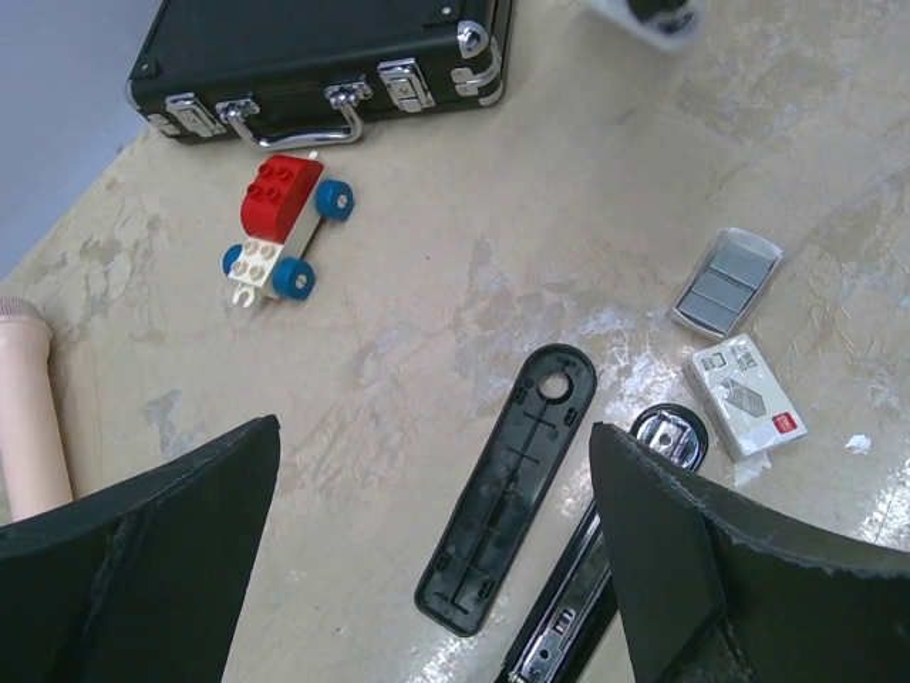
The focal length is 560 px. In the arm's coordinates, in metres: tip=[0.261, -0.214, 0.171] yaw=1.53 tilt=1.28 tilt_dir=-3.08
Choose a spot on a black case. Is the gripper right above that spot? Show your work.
Black case: at (279, 74)
Where the gripper would land: (544, 513)
Error right in the picture ≈ -0.154 m
Error up in the picture ≈ 0.294 m
Picture right, in the arm's axes = (cos(yaw), sin(yaw)) = (cos(1.53), sin(1.53)) = (0.041, 0.999)
Picture up, in the arm's axes = (-sin(yaw), cos(yaw)) = (-0.999, 0.041)
Move = error right × picture right + error up × picture up = -0.154 × (0.041, 0.999) + 0.294 × (-0.999, 0.041) = (-0.300, -0.142) m
Target = tip + move = (0.261, -0.214) + (-0.300, -0.142) = (-0.039, -0.356) m
Distance to move = √((-0.300)² + (-0.142)²) = 0.332 m
Lined up (within 0.02 m)? 0.332 ≥ 0.02, so no
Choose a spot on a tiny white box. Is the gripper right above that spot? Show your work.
Tiny white box: at (734, 383)
Where the gripper would land: (544, 513)
Error right in the picture ≈ 0.098 m
Error up in the picture ≈ 0.053 m
Picture right, in the arm's axes = (cos(yaw), sin(yaw)) = (cos(1.53), sin(1.53)) = (0.041, 0.999)
Picture up, in the arm's axes = (-sin(yaw), cos(yaw)) = (-0.999, 0.041)
Move = error right × picture right + error up × picture up = 0.098 × (0.041, 0.999) + 0.053 × (-0.999, 0.041) = (-0.049, 0.100) m
Target = tip + move = (0.261, -0.214) + (-0.049, 0.100) = (0.212, -0.114) m
Distance to move = √((-0.049)² + 0.100²) = 0.111 m
Lined up (within 0.02 m)? 0.111 ≥ 0.02, so no
